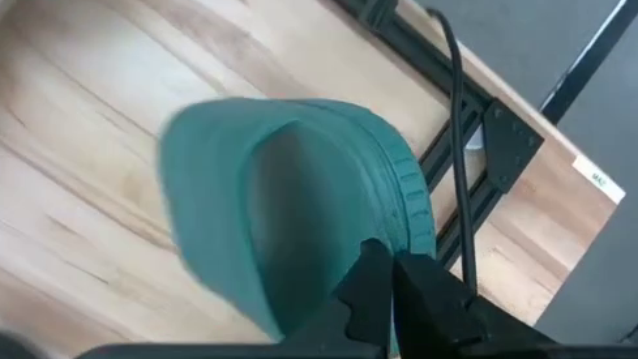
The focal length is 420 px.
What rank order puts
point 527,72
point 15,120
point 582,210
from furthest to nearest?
point 527,72, point 582,210, point 15,120

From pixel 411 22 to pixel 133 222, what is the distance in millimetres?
275

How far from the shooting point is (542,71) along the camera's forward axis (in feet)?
3.930

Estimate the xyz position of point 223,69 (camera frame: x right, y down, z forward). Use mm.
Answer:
(-75, -87, 342)

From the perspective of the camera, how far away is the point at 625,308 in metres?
1.283

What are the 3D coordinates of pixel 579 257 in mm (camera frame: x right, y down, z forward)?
(249, 75, 385)

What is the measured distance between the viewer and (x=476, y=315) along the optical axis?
0.065 metres

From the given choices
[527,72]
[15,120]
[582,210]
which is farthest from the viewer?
[527,72]

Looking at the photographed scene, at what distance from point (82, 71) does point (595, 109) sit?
4.436 feet

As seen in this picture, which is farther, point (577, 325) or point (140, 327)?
point (577, 325)

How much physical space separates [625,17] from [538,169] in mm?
1202

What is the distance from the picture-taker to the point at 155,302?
1.152ft

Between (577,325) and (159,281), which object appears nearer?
(159,281)

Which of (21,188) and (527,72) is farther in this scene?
(527,72)

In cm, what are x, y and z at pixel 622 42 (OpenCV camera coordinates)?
(91.4, -41.3, 120.6)

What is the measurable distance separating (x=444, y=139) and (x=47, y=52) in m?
0.314

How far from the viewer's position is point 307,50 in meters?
0.348

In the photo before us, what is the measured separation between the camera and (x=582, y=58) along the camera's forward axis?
1205mm

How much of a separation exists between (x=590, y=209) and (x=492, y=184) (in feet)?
0.370

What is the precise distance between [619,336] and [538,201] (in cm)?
128.9

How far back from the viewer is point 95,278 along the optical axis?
345 mm

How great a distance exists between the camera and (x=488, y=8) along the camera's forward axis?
117.0cm

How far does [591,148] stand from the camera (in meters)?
1.228
